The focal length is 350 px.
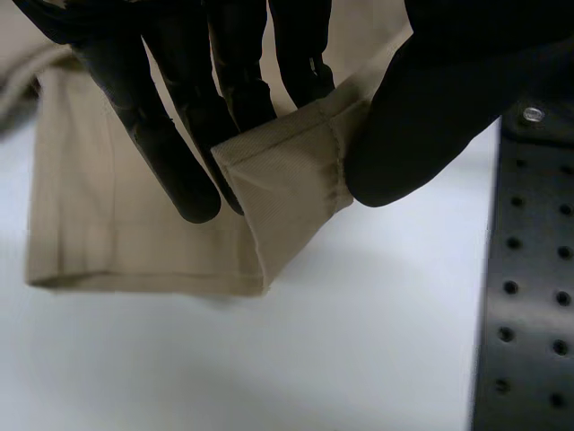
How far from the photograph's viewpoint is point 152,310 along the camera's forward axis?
1.006 feet

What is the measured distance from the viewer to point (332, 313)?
304 mm

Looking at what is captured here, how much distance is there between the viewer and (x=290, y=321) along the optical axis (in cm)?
30.2

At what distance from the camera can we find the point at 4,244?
0.323 m

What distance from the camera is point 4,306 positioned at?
0.305m

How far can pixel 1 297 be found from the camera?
30.7 centimetres

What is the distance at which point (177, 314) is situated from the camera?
1.002 ft

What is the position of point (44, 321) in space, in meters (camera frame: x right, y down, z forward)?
(-0.211, 0.090, 0.302)

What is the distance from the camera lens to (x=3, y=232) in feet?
1.072

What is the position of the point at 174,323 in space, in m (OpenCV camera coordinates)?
(-0.098, 0.091, 0.303)

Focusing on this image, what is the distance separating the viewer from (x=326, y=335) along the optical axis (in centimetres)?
29.8
